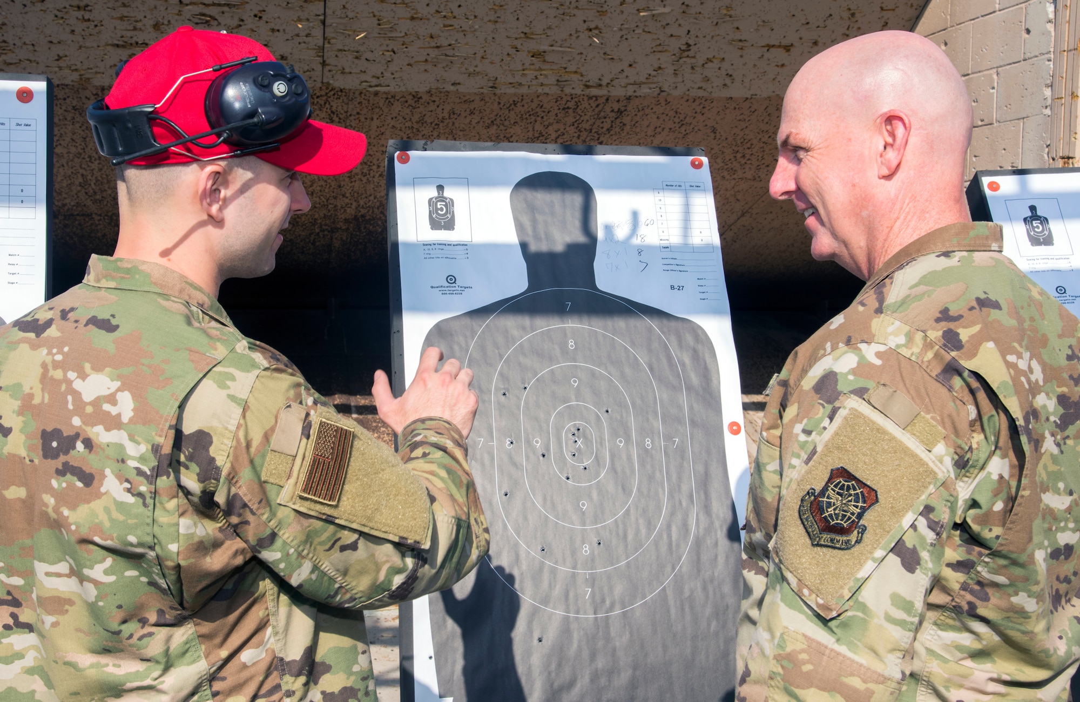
What depth does the camera see the camouflage sleeve seen at (849,518) at? A rough figure will do. Answer in a sentence. -> I'd estimate 96 centimetres.
Estimate the camera's range to the black ear protection headset. A rough figure will do. Tell me briefly. -> Roughly 101 centimetres.
What is the distance between the man's collar seen at (151,282) and the camouflage sleeve seen at (849,518), measured point to point? A rough figure will do. Answer in a sentence. -> It's about 70 centimetres.
how far apart the spot at pixel (944,398) and the red baseball cap seen at (193,95)
A rough figure will do. Tell me briefly. -> About 78 centimetres apart.
From the camera, how far is the man's collar seen at (151,282)? A rough figure will do. Tell me briefly. -> Around 99 centimetres.
Let me know the depth of the spot at pixel (1028,468). A rough figure will do. Answer in a sentence. -> It's 96 centimetres away.
distance camera the red baseball cap
A rough figure will do. Answer in a sentence. -> The depth is 102 centimetres.
how far away is the black ear protection headset seen at (227,108) from the spot at pixel (995,268)
A rough figure will do. Tell me briefly. -> Roughly 77 centimetres.
